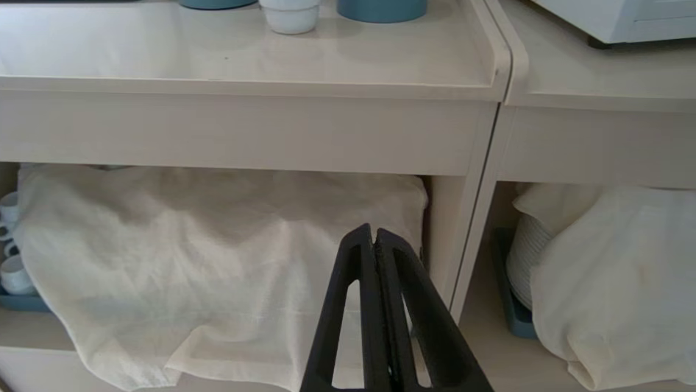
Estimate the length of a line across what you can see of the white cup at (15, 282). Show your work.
True size ≈ 7.0 cm
Endpoints: (5, 259), (22, 295)
Size in the image = sqrt((22 - 5)^2 + (295 - 259)^2) = 40 px
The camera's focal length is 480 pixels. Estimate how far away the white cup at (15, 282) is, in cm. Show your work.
Depth = focal length * true size / size in the image = 480 * 7.0 / 40 = 84.0 cm
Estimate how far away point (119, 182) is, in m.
0.830
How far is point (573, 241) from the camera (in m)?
0.684
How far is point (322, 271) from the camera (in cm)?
74.6
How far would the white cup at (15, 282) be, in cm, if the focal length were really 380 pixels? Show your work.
Depth = focal length * true size / size in the image = 380 * 7.0 / 40 = 66.5 cm
